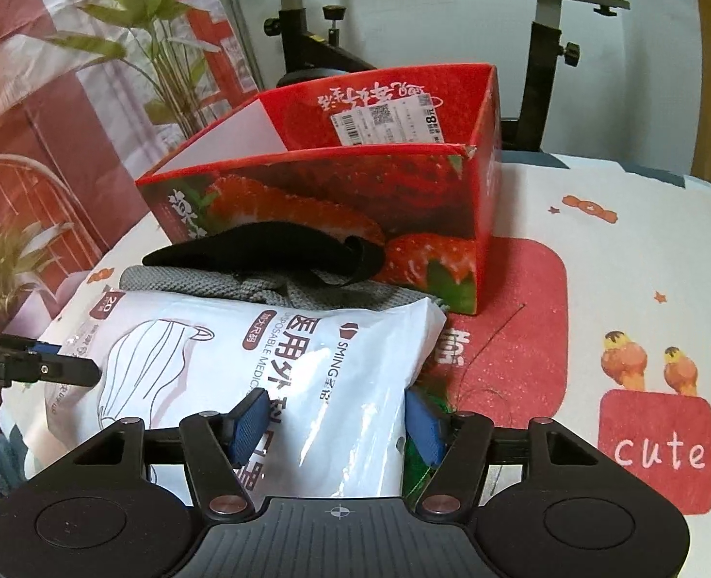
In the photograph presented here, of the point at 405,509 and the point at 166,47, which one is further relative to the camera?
the point at 166,47

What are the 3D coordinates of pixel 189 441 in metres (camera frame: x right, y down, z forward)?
(-0.043, 0.039, 0.080)

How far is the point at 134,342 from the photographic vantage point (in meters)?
0.193

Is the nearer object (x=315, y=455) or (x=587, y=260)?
(x=315, y=455)

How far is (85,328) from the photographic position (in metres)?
0.219

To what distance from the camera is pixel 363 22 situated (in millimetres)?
875

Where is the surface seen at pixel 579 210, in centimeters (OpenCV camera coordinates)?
(21.8, -7.9, 29.8)

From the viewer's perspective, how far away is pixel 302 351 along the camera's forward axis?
0.166 meters

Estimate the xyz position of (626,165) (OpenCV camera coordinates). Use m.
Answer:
(0.349, -0.164, 0.348)

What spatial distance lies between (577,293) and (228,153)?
15.18 inches

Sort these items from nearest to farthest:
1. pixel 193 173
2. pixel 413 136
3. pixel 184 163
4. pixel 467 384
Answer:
pixel 467 384
pixel 193 173
pixel 184 163
pixel 413 136

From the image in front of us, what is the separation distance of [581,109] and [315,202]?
1001 mm

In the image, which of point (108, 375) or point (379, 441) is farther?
point (108, 375)

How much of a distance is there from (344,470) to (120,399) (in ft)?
0.460

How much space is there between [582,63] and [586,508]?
1093 mm

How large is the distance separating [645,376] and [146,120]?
75.4 cm

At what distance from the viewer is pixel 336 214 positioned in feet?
0.741

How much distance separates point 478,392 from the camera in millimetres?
205

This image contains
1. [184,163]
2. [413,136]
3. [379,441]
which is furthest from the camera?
[413,136]

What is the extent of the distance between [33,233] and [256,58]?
3.205 feet

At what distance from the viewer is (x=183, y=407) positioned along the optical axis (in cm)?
15.8

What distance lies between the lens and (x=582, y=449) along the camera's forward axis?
7.1cm

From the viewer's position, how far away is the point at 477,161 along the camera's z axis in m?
0.172
